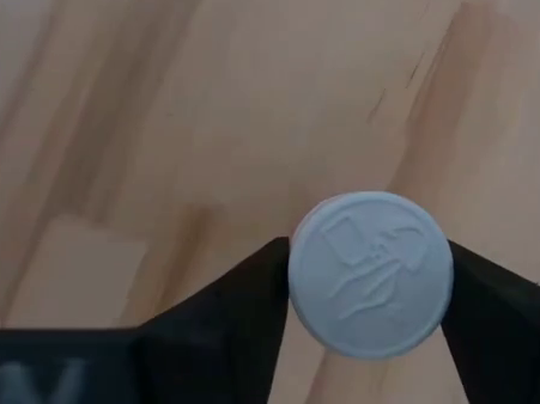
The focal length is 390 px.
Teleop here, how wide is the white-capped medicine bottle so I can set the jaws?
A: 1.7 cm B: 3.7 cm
B: 3.7 cm
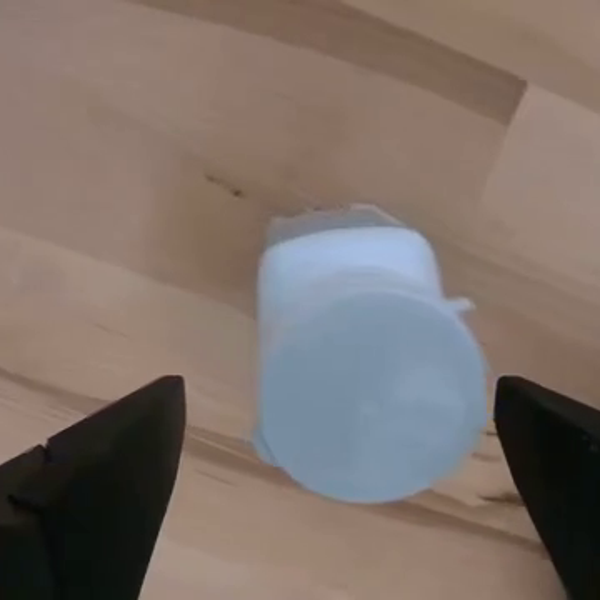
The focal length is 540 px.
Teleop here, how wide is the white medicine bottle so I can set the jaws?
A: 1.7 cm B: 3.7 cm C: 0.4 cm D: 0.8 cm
B: 3.7 cm
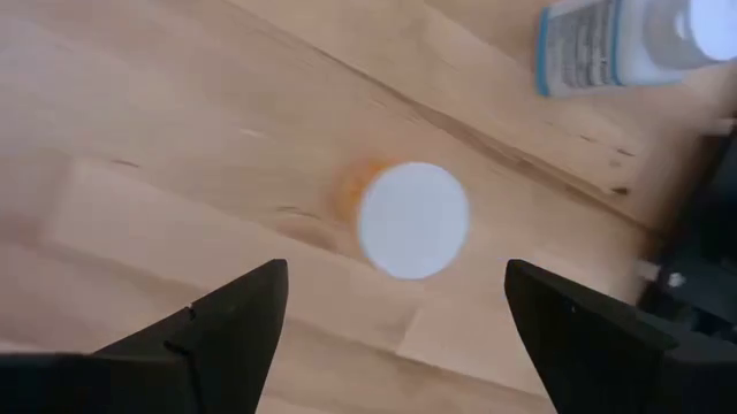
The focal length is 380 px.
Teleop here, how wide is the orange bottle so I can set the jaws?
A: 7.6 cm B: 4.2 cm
B: 4.2 cm
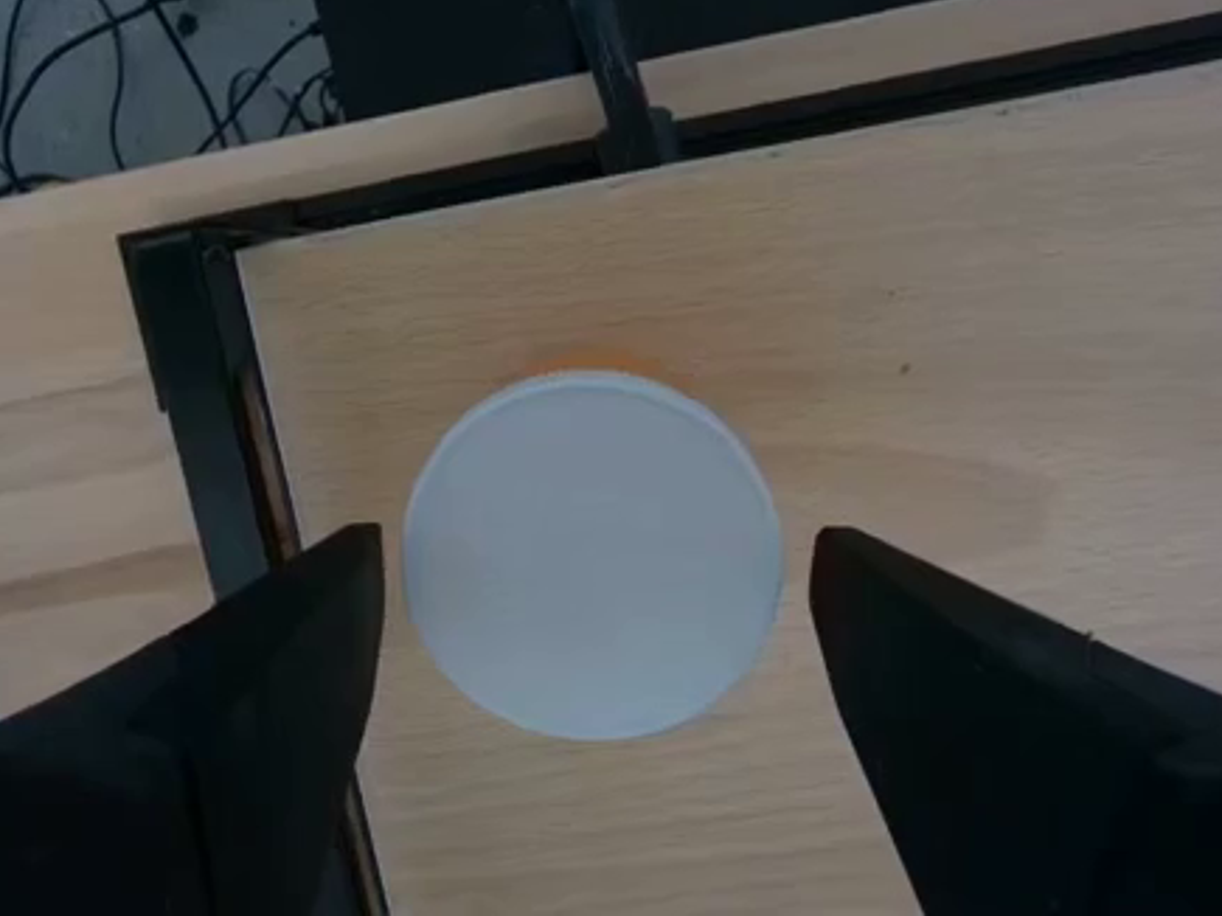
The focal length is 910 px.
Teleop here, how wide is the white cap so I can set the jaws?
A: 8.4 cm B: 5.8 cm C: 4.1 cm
C: 4.1 cm
